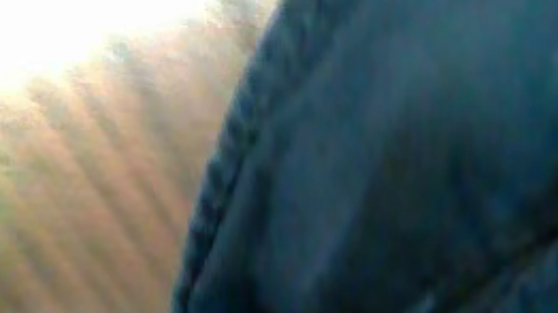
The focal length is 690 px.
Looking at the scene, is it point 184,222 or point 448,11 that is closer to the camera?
point 448,11

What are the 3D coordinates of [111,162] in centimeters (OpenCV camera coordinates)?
(-1.9, 0.1, 8.1)

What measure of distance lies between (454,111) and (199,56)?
0.026m

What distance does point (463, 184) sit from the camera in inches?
2.71

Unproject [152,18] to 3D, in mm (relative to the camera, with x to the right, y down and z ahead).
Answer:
(-13, -14, 71)

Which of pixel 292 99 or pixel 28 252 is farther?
pixel 28 252

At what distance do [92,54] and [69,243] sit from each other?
2.7 cm

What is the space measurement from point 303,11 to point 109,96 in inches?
0.98

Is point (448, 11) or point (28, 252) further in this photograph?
point (28, 252)

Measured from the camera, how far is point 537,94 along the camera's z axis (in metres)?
0.063

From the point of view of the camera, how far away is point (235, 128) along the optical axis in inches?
2.88

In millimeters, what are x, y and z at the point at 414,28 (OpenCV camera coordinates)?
(12, -11, 64)

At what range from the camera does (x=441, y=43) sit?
63 millimetres

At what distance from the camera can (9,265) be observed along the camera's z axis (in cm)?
9.3

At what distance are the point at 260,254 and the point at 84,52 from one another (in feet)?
0.096

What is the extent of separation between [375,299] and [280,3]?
0.112 feet

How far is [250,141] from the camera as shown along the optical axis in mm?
73

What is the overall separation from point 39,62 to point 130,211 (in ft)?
0.065

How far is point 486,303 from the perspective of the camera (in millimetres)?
74

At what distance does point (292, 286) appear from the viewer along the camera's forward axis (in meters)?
0.080

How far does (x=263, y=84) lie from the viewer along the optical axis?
69mm
